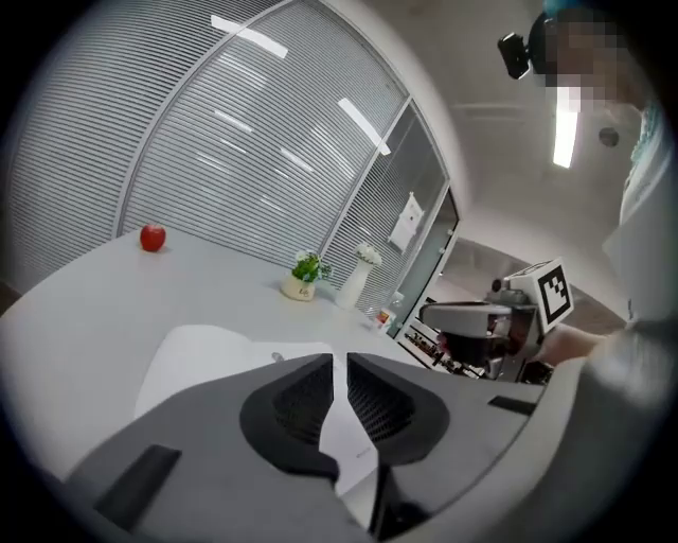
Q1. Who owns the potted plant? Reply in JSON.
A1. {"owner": null, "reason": "can't tell from the photo"}

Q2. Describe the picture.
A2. A fisheye view from a gripper shows a white table with a red apple, a small potted plant and a white vase of flowers in front of glass partitions with blinds, while a person on the right holds another device with a black-and-white marker.

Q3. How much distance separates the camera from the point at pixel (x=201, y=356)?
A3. Looks like 0.178 m.

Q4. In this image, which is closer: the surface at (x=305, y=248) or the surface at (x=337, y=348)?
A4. Pretty sure it's the surface at (x=337, y=348).

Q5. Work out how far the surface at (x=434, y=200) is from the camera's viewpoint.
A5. Its depth is about 1.594 m.

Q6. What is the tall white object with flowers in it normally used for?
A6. Holding flowers

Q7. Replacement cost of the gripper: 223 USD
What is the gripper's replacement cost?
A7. 223 USD

